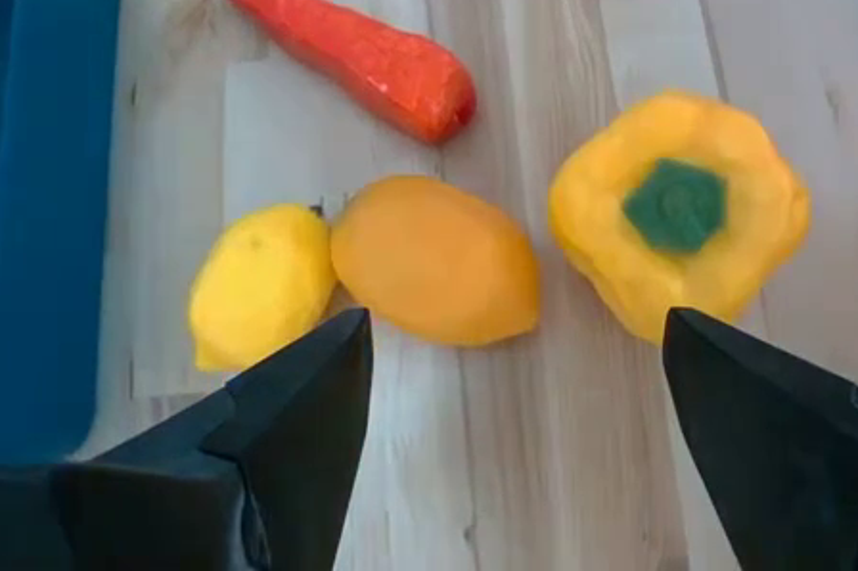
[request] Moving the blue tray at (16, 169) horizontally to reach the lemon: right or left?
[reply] right
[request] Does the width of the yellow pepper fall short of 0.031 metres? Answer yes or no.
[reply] no
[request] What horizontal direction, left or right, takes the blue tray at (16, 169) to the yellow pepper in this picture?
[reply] right
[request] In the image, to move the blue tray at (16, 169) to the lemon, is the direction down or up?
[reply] down
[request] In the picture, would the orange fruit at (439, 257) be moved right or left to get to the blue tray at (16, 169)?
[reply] left
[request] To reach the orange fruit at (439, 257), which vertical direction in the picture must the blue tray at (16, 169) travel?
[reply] down
